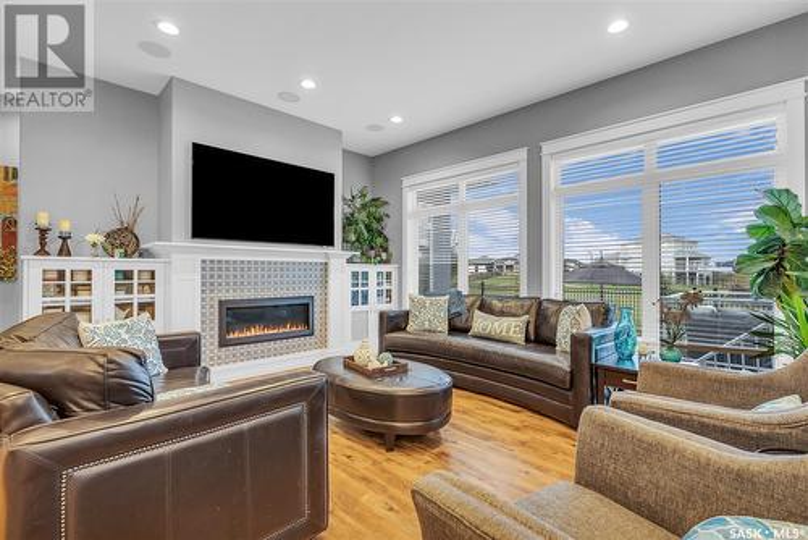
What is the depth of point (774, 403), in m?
1.36
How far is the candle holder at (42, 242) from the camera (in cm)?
343.9
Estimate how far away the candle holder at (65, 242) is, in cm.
351.9
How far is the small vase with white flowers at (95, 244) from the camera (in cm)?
366.4
